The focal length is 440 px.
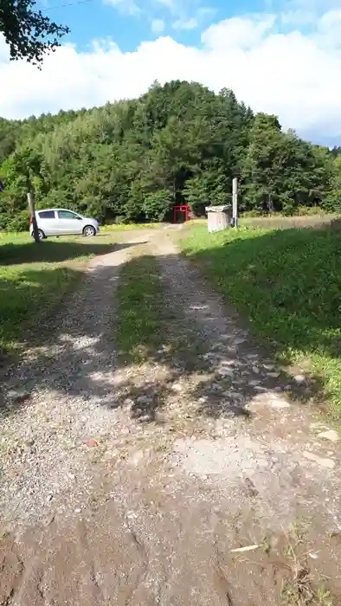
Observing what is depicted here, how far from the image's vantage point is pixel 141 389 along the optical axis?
471cm

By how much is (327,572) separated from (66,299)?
7.29 m

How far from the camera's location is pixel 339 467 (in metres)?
3.32

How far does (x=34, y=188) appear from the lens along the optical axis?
48.5 metres

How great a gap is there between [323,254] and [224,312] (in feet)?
12.7

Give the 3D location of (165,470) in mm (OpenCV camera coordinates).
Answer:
(-37, 1289, 3354)

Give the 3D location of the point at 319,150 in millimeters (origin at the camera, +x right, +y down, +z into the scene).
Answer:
(19793, -20252, 57781)

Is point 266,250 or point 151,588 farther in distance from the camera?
point 266,250

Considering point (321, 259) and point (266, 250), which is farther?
point (266, 250)

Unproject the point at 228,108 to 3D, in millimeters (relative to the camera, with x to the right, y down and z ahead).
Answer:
(7611, -25314, 56781)

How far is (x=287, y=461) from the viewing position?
134 inches

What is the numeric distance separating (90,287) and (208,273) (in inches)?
118

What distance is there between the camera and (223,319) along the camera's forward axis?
23.4ft

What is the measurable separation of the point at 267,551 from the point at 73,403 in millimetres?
2465

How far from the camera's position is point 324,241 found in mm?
11453

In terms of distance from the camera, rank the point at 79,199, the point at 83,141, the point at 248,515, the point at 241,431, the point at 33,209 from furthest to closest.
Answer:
the point at 83,141
the point at 79,199
the point at 33,209
the point at 241,431
the point at 248,515

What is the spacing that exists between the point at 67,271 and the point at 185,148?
3999 cm

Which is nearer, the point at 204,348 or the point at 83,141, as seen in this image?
the point at 204,348

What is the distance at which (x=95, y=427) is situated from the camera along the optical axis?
399cm

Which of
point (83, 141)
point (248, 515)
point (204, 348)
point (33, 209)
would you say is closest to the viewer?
point (248, 515)

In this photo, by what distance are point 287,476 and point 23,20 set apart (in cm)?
1324

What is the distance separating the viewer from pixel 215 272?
10.8m

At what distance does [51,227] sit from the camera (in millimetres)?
23047
